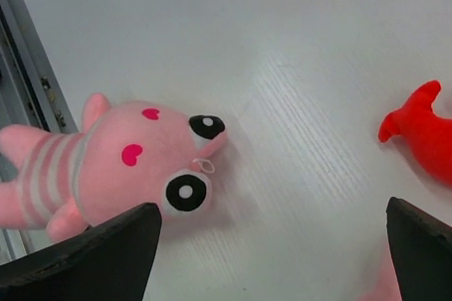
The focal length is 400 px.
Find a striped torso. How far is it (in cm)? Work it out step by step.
Pixel: (43, 180)
Edge pixels: (36, 226), (54, 135)
Size in the image = sqrt((54 - 36)^2 + (226 - 135)^2) = 93 px
True size ≈ 7.9 cm
Depth = focal length * true size / size in the image = 400 * 7.9 / 93 = 34.0 cm
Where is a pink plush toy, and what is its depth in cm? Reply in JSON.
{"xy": [138, 151], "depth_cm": 28.5}
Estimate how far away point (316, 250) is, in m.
0.329
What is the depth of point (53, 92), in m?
0.415
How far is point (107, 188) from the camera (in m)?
0.281
